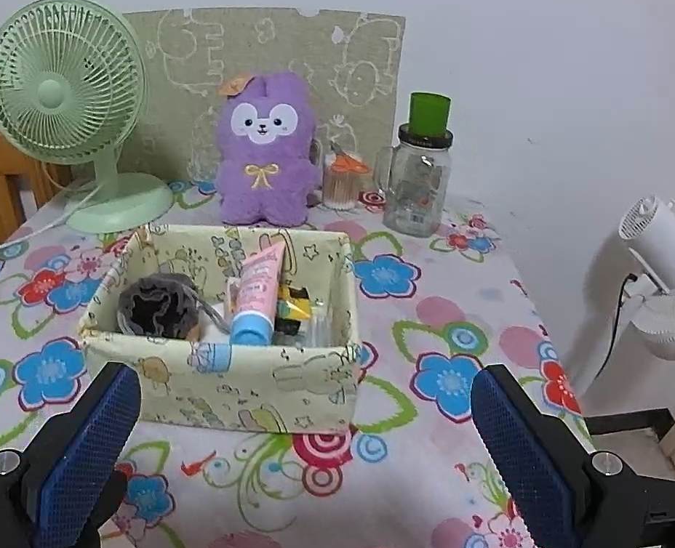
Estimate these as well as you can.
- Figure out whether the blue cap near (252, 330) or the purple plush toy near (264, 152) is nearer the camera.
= blue cap
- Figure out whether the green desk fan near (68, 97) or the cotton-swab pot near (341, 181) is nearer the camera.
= green desk fan
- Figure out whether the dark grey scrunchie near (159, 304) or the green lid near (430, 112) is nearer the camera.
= dark grey scrunchie
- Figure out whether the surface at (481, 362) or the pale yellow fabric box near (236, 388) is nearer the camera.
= pale yellow fabric box near (236, 388)
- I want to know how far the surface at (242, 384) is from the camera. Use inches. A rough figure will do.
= 11
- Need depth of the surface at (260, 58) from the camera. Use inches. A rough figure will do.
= 24
